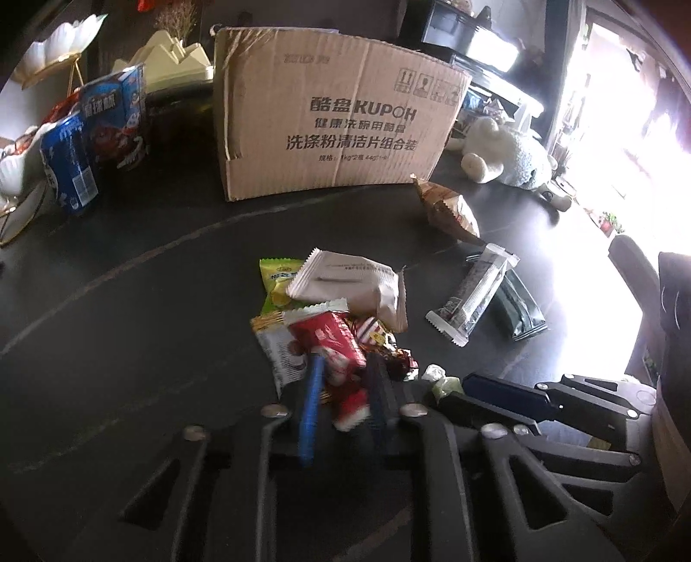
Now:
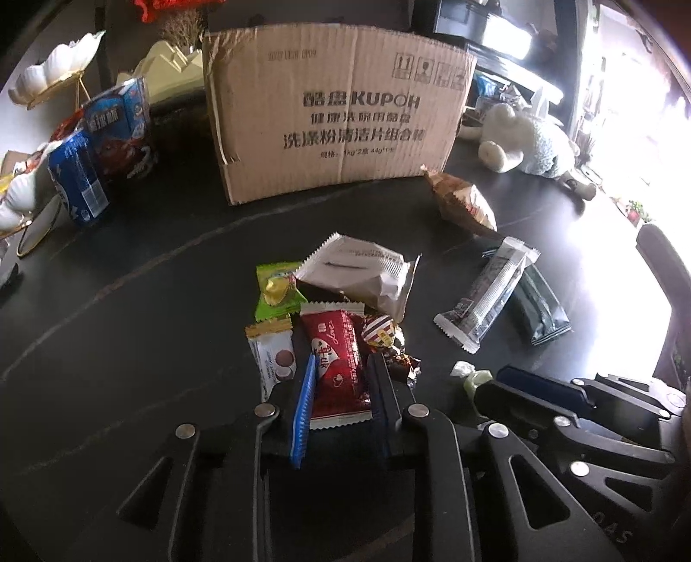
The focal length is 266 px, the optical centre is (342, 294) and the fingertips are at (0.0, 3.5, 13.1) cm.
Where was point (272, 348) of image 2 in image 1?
[283, 340]
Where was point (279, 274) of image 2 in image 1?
[283, 274]
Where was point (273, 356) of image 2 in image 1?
[284, 347]
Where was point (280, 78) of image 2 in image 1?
[292, 80]
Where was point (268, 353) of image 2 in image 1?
[279, 344]
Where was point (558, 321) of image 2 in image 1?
[535, 320]
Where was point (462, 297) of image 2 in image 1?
[451, 296]
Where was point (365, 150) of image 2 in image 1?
[361, 156]
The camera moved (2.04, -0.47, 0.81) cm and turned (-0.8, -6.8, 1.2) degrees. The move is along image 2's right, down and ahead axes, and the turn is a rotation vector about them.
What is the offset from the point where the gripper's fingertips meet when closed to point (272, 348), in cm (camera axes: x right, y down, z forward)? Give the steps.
Same point in image 1: (283, 340)
Lens distortion: small
With the camera's turn undone = (283, 340) rotated by (0.8, 6.8, -1.2) degrees = (316, 336)
Parallax in x = 316 - 272 = 44 px
Pixels from centre = 316 - 342 = -26 px
Depth = (focal length * move right - pixels from centre * move ahead) / parallax = (266 * 2.04 - (-26) * 0.81) / 44 = (542.64 - (-21.06)) / 44 = 563.7 / 44 = 12.8 cm
Right of the camera: about -3.5 cm
Down from the camera: about 2.7 cm
Offset = (right, down, depth) - fingertips = (-3.5, 2.7, 12.8) - (0.0, 3.5, 13.1) = (-3.5, -0.8, -0.3) cm
If I closed now, would that point be between the fingertips? maybe
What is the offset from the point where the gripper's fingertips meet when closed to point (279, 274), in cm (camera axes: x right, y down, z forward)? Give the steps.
Same point in image 1: (283, 274)
Lens distortion: small
With the camera's turn undone = (283, 274) rotated by (0.8, 6.8, -1.2) degrees = (315, 272)
Parallax in x = 315 - 279 = 36 px
Pixels from centre = 315 - 342 = -27 px
Depth = (focal length * move right - pixels from centre * move ahead) / parallax = (266 * 2.04 - (-27) * 0.81) / 36 = (542.64 - (-21.87)) / 36 = 564.51 / 36 = 15.7 cm
Right of the camera = (x - centre x) * depth / focal length = (279 - 342) * 15.7 / 266 = -3.7 cm
Down from the camera = (y - centre y) * depth / focal length = (274 - 294) * 15.7 / 266 = -1.2 cm
Offset = (right, down, depth) - fingertips = (-3.7, -1.2, 15.7) - (0.0, 3.5, 13.1) = (-3.7, -4.7, 2.6) cm
If I closed now, would that point be between the fingertips? no
